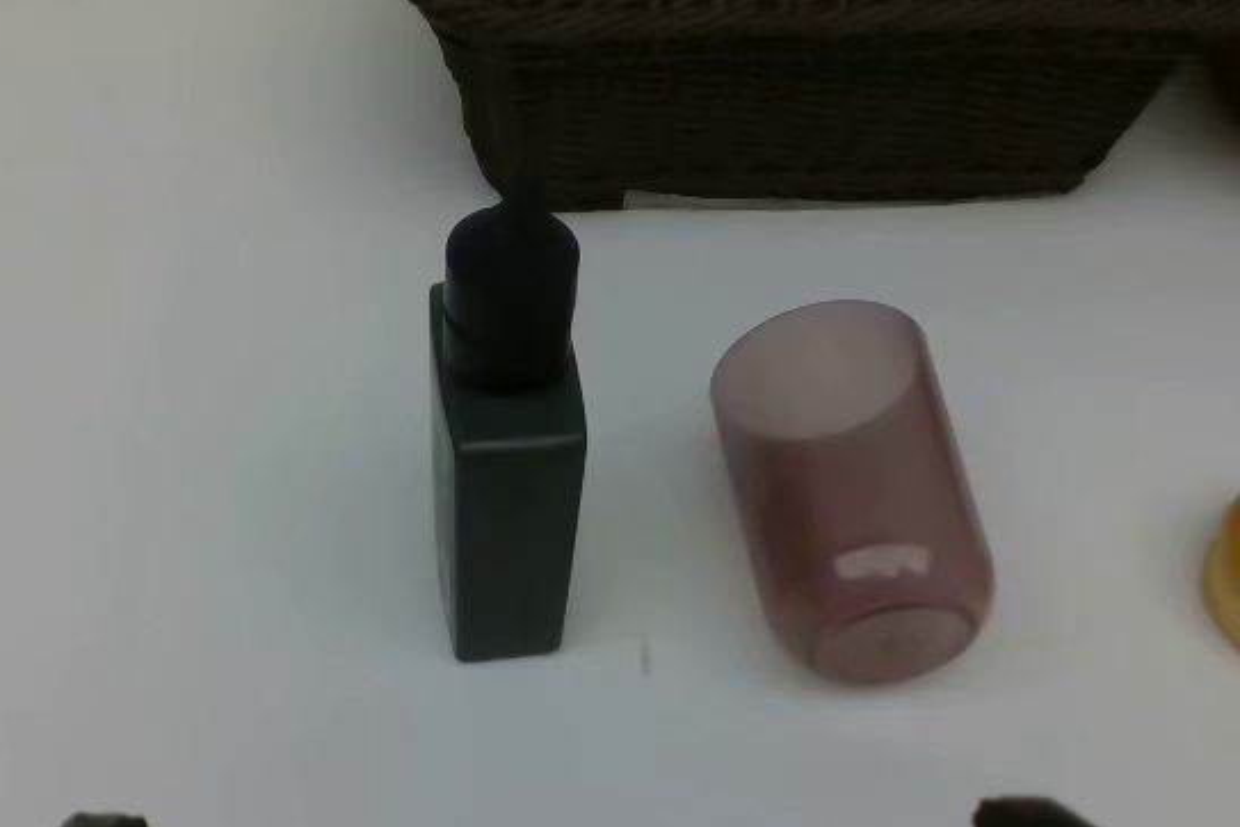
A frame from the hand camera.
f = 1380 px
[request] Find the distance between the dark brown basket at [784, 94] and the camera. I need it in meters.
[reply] roughly 0.48 meters
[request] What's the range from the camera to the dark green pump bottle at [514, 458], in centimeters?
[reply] roughly 33 centimeters
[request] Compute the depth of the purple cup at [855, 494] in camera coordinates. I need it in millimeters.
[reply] roughly 387 millimeters
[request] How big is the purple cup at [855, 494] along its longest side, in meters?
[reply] roughly 0.11 meters
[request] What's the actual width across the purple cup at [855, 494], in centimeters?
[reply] roughly 6 centimeters
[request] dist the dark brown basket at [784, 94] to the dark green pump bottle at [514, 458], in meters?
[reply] roughly 0.22 meters
